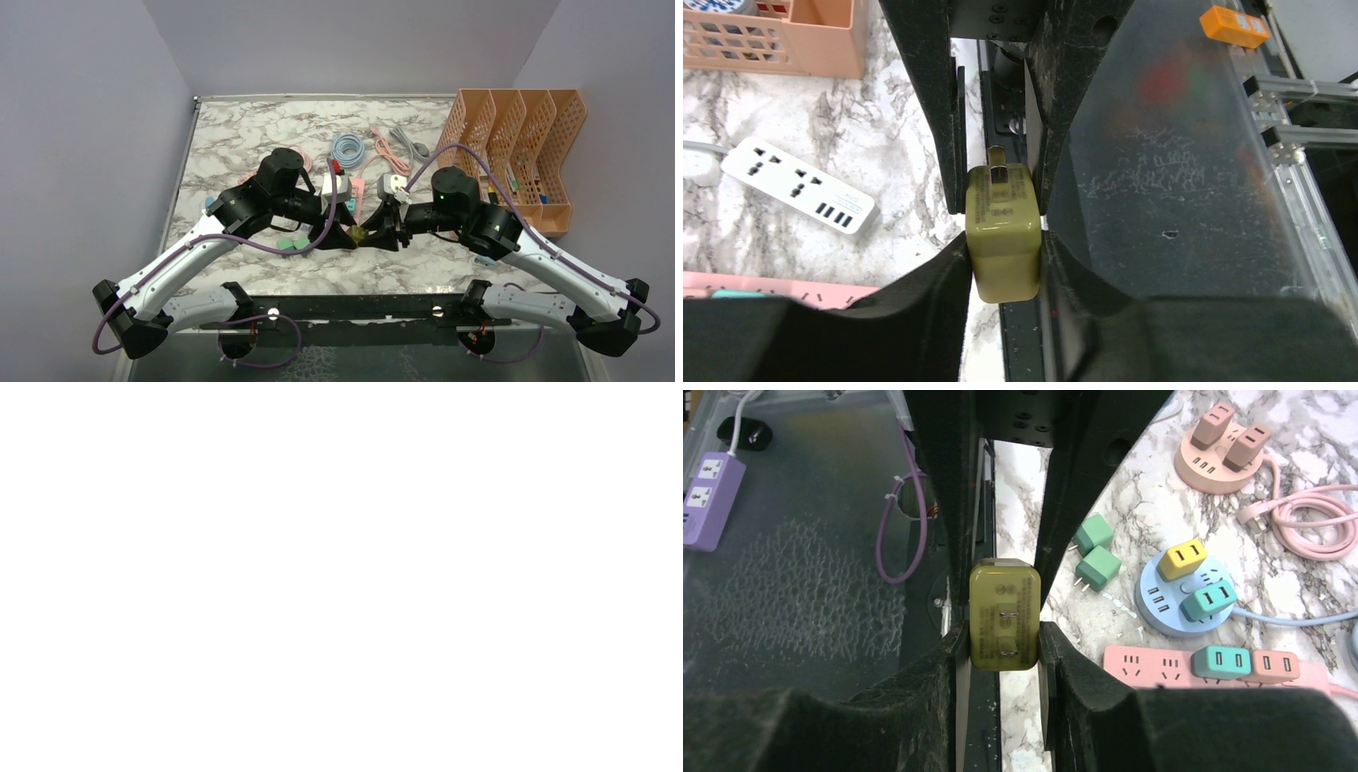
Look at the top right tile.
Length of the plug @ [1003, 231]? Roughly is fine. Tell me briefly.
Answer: I'd put the plug @ [1003, 231] at 6 centimetres.
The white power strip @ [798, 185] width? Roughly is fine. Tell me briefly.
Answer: 5 centimetres
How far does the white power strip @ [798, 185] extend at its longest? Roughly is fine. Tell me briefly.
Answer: Around 16 centimetres long.
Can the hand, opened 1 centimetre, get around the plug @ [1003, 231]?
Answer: nope
